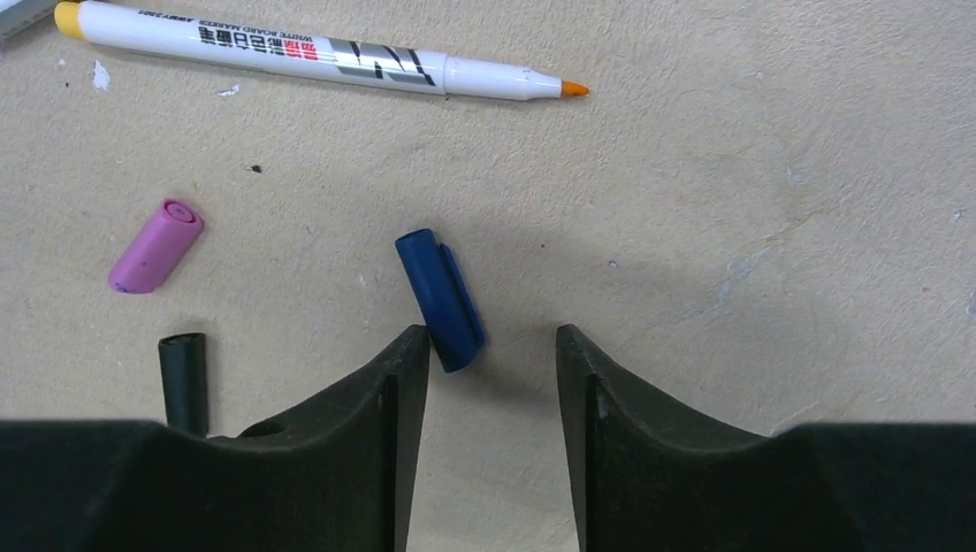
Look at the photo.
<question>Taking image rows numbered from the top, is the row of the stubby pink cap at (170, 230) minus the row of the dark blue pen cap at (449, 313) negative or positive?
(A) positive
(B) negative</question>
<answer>(B) negative</answer>
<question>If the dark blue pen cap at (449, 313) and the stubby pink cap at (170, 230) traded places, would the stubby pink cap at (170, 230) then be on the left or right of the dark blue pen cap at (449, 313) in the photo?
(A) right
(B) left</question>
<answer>(A) right</answer>
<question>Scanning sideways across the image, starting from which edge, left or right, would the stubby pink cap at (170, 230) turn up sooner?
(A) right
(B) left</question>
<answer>(B) left</answer>
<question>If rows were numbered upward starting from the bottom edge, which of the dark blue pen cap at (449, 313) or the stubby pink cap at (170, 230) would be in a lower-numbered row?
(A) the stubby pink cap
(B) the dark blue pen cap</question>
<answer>(B) the dark blue pen cap</answer>
